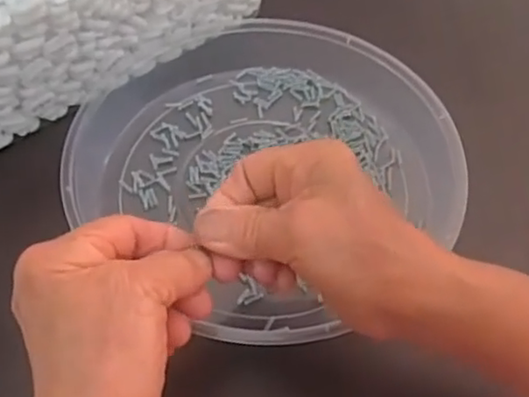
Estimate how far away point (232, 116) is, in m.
0.381
